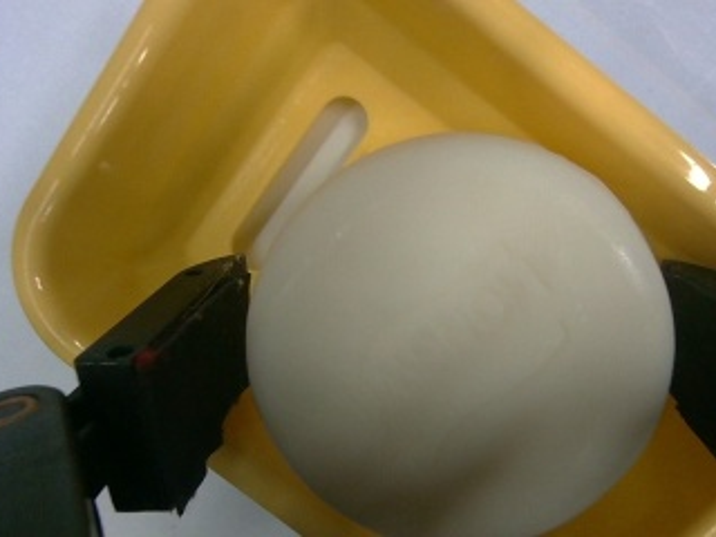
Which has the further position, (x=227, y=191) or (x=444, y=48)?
(x=227, y=191)

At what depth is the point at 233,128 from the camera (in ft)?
0.33

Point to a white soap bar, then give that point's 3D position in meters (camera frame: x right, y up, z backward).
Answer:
(457, 336), at (0.014, -0.010, -0.067)

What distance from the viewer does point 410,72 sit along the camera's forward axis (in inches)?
3.67

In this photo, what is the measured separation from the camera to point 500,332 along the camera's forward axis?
0.216ft

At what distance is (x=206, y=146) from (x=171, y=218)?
17 mm

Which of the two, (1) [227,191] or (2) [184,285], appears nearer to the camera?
(2) [184,285]

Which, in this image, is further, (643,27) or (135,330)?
(643,27)

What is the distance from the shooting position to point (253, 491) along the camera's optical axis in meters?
0.08

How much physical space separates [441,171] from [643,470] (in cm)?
7.3

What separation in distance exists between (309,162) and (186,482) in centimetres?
6.4

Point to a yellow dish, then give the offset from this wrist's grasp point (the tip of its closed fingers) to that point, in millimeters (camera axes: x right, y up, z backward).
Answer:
[108,191], offset (-65, 21, 22)

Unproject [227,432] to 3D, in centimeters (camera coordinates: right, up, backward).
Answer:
(-2.1, -2.7, -8.2)

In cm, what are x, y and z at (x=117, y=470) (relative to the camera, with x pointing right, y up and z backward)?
(-3.1, -2.6, -6.6)

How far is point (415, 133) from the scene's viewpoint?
9.9 cm

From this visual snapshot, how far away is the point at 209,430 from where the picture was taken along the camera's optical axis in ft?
0.25

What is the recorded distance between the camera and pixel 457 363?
67 mm

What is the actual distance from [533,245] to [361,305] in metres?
0.03

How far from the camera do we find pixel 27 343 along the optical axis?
13.6 centimetres
